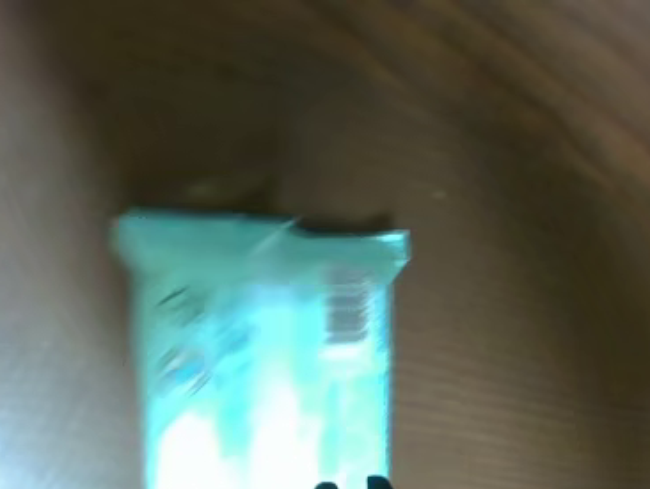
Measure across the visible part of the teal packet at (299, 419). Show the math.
Real span ≈ 8.2 cm
Edge pixels: (143, 424), (390, 417)
Span in the image = √((390 − 143)² + (424 − 417)²) = 247 px
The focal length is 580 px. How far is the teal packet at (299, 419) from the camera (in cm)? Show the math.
Distance = focal length × real span / span in the image = 580 × 8.2 / 247 = 19.3 cm
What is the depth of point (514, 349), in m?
0.224
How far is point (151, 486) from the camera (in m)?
0.174
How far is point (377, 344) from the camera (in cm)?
19.5
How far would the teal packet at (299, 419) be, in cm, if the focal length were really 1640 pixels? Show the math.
Distance = focal length × real span / span in the image = 1640 × 8.2 / 247 = 54.4 cm
